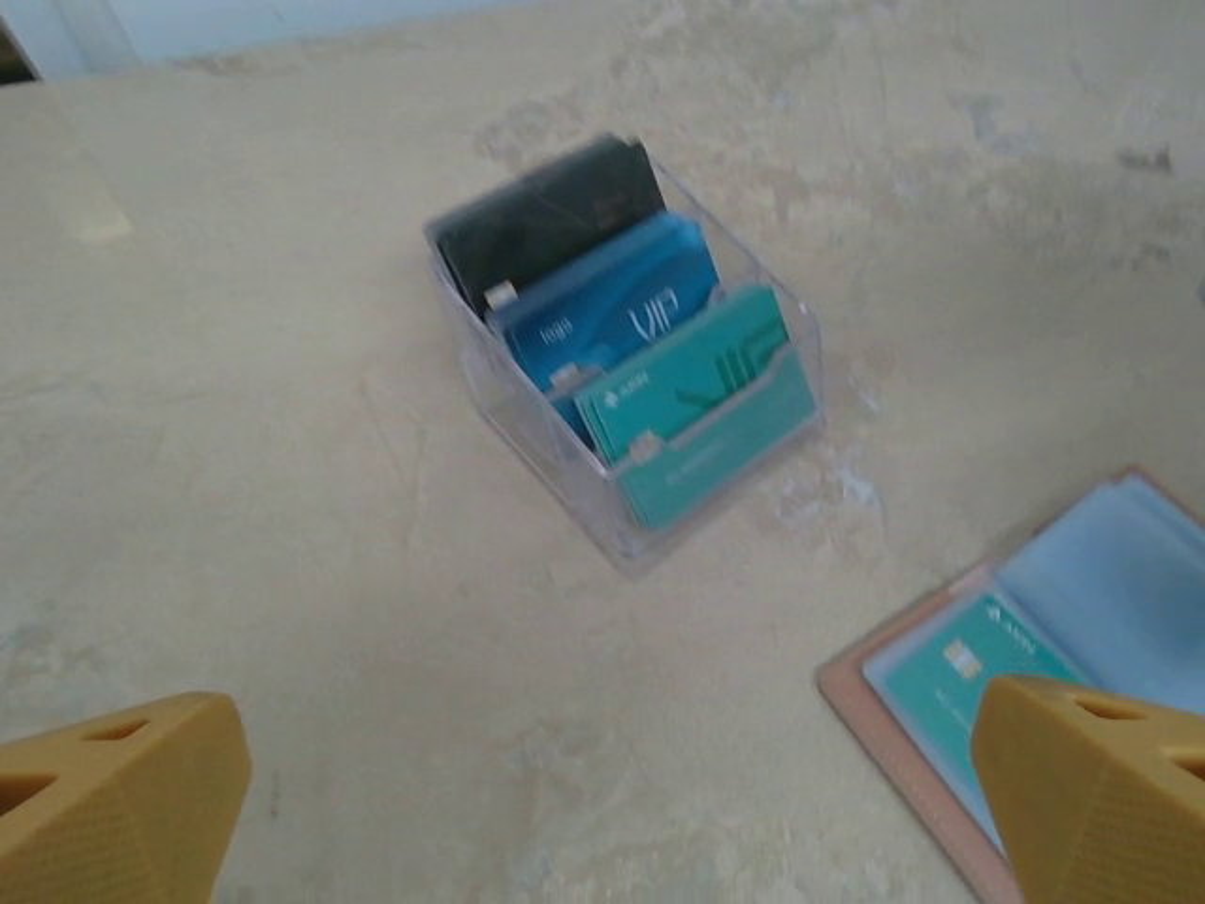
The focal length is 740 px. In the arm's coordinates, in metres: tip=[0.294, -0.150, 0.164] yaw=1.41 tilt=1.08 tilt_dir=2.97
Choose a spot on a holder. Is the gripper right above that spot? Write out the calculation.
Holder: at (1123, 565)
Spot straight below the gripper: (588, 856)
Error right in the picture ≈ 0.183 m
Error up in the picture ≈ 0.088 m
Picture right, in the arm's axes = (cos(yaw), sin(yaw)) = (cos(1.41), sin(1.41)) = (0.160, 0.987)
Picture up, in the arm's axes = (-sin(yaw), cos(yaw)) = (-0.987, 0.160)
Move = error right × picture right + error up × picture up = 0.183 × (0.160, 0.987) + 0.088 × (-0.987, 0.160) = (-0.058, 0.195) m
Target = tip + move = (0.294, -0.150) + (-0.058, 0.195) = (0.236, 0.045) m
Length of the move = √((-0.058)² + 0.195²) = 0.203 m
Lined up (within 0.02 m)? 0.203 ≥ 0.02, so no
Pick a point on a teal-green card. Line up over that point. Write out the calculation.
Teal-green card: at (706, 405)
Spot straight below the gripper: (588, 856)
Error right in the picture ≈ 0.040 m
Error up in the picture ≈ 0.139 m
Picture right, in the arm's axes = (cos(yaw), sin(yaw)) = (cos(1.41), sin(1.41)) = (0.160, 0.987)
Picture up, in the arm's axes = (-sin(yaw), cos(yaw)) = (-0.987, 0.160)
Move = error right × picture right + error up × picture up = 0.040 × (0.160, 0.987) + 0.139 × (-0.987, 0.160) = (-0.131, 0.062) m
Target = tip + move = (0.294, -0.150) + (-0.131, 0.062) = (0.163, -0.088) m
Length of the move = √((-0.131)² + 0.062²) = 0.145 m
Already lined up (within 0.02 m)? 0.145 ≥ 0.02, so no
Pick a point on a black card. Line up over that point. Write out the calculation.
Black card: at (565, 198)
Spot straight below the gripper: (588, 856)
Error right in the picture ≈ -0.012 m
Error up in the picture ≈ 0.201 m
Picture right, in the arm's axes = (cos(yaw), sin(yaw)) = (cos(1.41), sin(1.41)) = (0.160, 0.987)
Picture up, in the arm's axes = (-sin(yaw), cos(yaw)) = (-0.987, 0.160)
Move = error right × picture right + error up × picture up = -0.012 × (0.160, 0.987) + 0.201 × (-0.987, 0.160) = (-0.200, 0.020) m
Target = tip + move = (0.294, -0.150) + (-0.200, 0.020) = (0.094, -0.130) m
Length of the move = √((-0.200)² + 0.020²) = 0.201 m
Already lined up (within 0.02 m)? 0.201 ≥ 0.02, so no
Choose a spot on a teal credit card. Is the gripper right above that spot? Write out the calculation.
Teal credit card: at (949, 678)
Spot straight below the gripper: (588, 856)
Error right in the picture ≈ 0.114 m
Error up in the picture ≈ 0.050 m
Picture right, in the arm's axes = (cos(yaw), sin(yaw)) = (cos(1.41), sin(1.41)) = (0.160, 0.987)
Picture up, in the arm's axes = (-sin(yaw), cos(yaw)) = (-0.987, 0.160)
Move = error right × picture right + error up × picture up = 0.114 × (0.160, 0.987) + 0.050 × (-0.987, 0.160) = (-0.031, 0.121) m
Target = tip + move = (0.294, -0.150) + (-0.031, 0.121) = (0.263, -0.029) m
Length of the move = √((-0.031)² + 0.121²) = 0.125 m
Lined up (within 0.02 m)? 0.125 ≥ 0.02, so no
